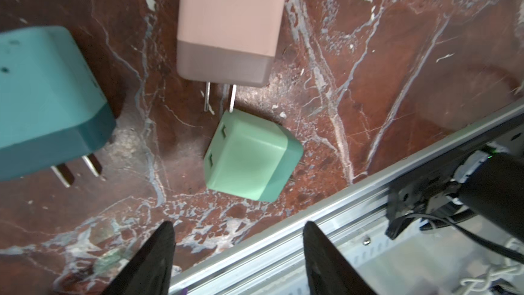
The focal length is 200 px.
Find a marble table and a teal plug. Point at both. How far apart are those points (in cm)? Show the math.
Marble table: pixel (405, 48), depth: about 14.1 cm
Teal plug: pixel (24, 101), depth: about 6.8 cm
Gap across the image: about 19.2 cm
Depth gap = 14.1 - 6.8 = 7.3 cm
Total distance = sqrt(gap across the image^2 + depth gap^2) = sqrt(19.2^2 + 7.3^2) = 20.5 cm
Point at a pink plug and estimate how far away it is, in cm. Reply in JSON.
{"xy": [227, 10], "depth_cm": 7.6}
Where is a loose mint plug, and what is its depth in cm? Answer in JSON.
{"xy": [249, 158], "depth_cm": 10.5}
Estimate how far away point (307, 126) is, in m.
0.143
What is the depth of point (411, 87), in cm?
15.8
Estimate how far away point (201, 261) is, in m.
0.167
